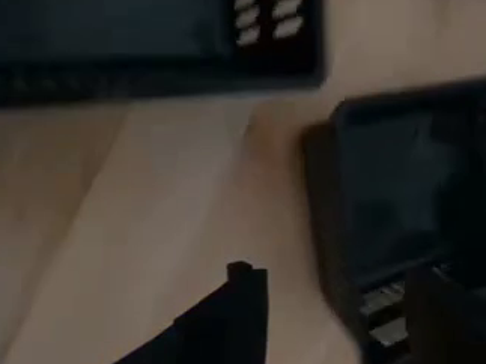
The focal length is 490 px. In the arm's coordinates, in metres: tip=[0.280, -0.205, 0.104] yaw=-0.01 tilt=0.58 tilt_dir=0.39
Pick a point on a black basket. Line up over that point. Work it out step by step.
Black basket: pixel (184, 17)
Going straight down, the gripper lands at: (182, 221)
Gap right in the picture ≈ 0.000 m
Gap up in the picture ≈ 0.083 m
Picture right, in the arm's axes = (cos(yaw), sin(yaw)) = (cos(-0.01), sin(-0.01)) = (1.000, -0.010)
Picture up, in the arm's axes = (-sin(yaw), cos(yaw)) = (0.010, 1.000)
Move = gap right × picture right + gap up × picture up = 0.000 × (1.000, -0.010) + 0.083 × (0.010, 1.000) = (0.001, 0.083) m
Goal = tip + move = (0.280, -0.205) + (0.001, 0.083) = (0.281, -0.122) m
Length of the move = √(0.001² + 0.083²) = 0.083 m
Already lined up (within 0.02 m)? 0.083 ≥ 0.02, so no
